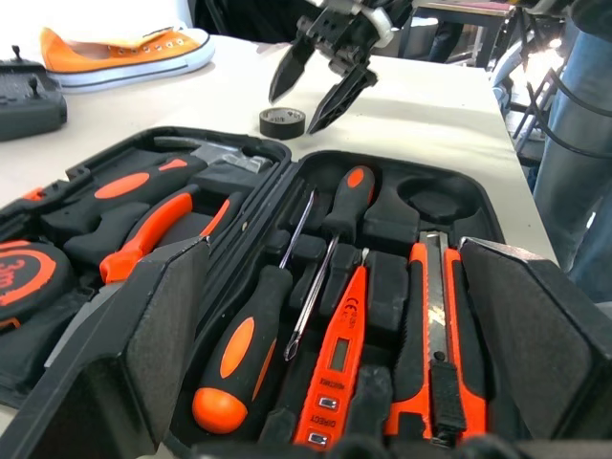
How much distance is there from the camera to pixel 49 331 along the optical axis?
0.547 feet

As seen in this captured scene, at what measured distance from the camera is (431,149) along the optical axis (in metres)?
0.396

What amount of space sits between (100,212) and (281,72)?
9.41 inches

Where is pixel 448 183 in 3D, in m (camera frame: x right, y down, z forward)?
(0.109, -0.037, 0.288)

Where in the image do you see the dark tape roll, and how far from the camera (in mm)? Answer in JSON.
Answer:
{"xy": [284, 122], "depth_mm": 394}

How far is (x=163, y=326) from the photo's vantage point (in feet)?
0.230

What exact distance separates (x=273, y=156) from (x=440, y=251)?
0.156 metres

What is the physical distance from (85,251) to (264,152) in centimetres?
15.8

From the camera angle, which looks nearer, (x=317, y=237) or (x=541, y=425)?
(x=541, y=425)

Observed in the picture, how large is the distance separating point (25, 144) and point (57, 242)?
0.228 m

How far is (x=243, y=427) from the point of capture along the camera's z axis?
0.147 meters

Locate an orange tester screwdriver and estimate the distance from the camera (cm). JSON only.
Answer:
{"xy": [339, 358], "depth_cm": 16.1}

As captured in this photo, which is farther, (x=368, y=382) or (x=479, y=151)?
(x=479, y=151)

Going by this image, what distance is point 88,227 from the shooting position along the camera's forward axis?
226 millimetres

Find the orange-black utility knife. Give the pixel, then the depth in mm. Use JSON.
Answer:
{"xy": [435, 334], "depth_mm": 176}

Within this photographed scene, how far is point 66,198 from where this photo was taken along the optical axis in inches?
9.52

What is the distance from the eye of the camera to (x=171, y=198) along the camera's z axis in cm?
24.4

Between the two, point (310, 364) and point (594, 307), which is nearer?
point (594, 307)

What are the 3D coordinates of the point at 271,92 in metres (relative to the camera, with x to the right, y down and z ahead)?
(-0.037, -0.149, 0.403)

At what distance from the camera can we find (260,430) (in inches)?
5.77
